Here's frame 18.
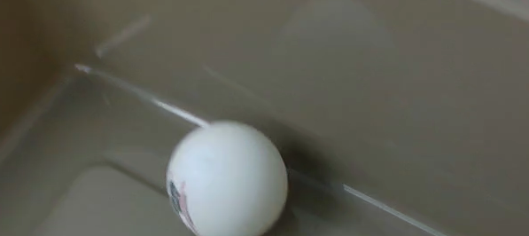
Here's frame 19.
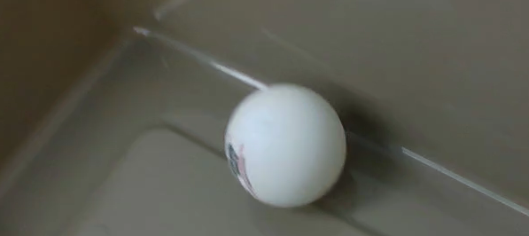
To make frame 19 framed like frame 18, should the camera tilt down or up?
Up.

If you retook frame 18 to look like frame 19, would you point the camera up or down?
Down.

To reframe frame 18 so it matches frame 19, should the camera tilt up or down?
Down.

